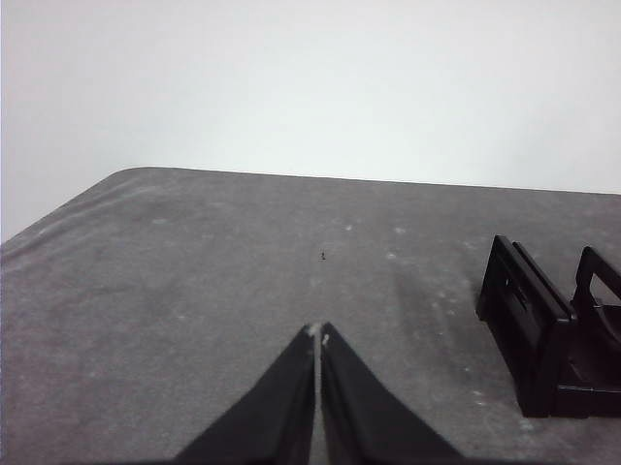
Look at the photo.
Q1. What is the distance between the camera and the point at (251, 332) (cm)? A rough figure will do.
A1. 36

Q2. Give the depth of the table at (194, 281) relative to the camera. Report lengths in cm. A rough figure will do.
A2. 43

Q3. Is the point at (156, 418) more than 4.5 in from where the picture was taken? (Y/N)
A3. Y

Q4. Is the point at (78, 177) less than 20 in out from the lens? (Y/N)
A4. N

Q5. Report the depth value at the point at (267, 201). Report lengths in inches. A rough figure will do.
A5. 25

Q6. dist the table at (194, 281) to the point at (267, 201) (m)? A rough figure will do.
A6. 0.23

